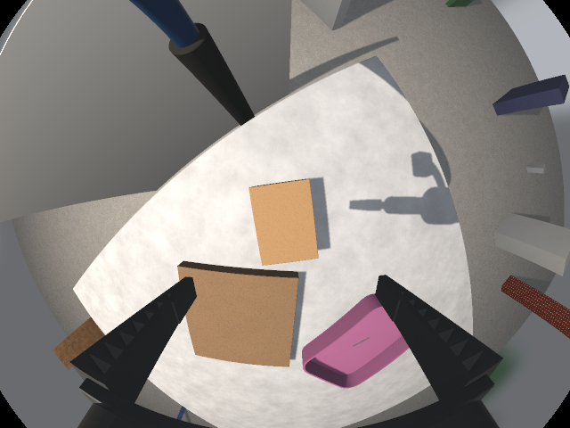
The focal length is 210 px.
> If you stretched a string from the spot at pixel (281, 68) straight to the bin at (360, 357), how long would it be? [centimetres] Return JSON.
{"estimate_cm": 112.9}
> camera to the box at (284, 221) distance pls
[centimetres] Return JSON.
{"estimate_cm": 32.0}
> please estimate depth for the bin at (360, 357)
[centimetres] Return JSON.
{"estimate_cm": 43.1}
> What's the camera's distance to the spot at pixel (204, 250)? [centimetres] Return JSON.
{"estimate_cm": 38.3}
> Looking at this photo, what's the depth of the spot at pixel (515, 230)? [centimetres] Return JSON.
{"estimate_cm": 109.7}
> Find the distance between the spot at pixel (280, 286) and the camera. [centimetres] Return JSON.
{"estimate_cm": 36.4}
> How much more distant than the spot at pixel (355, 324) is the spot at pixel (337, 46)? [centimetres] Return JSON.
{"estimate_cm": 75.3}
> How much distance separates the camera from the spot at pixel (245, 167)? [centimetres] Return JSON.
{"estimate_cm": 35.6}
